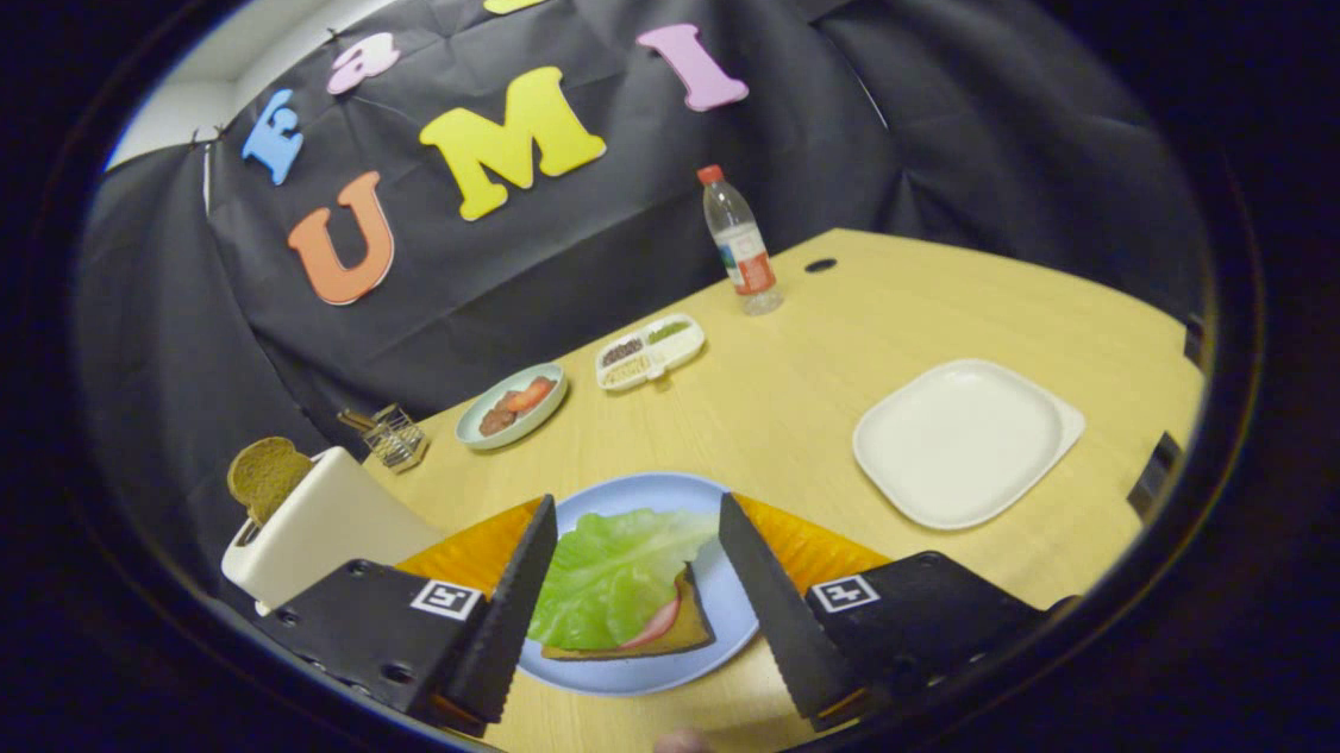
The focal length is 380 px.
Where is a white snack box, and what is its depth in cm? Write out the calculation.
Position in the image: (651, 352)
Opposite edges: (596, 378), (700, 328)
Size in the image = sqrt((700 - 596)**2 + (378 - 328)**2) = 115 px
Actual size ~ 17.1 cm
Depth = focal length * actual size / size in the image = 380 * 17.1 / 115 = 56.5 cm
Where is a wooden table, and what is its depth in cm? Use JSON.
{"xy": [801, 397], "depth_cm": 33.3}
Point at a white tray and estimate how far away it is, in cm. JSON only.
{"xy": [962, 443], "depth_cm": 18.1}
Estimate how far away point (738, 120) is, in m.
0.764
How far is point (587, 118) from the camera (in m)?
0.733
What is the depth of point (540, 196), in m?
0.771
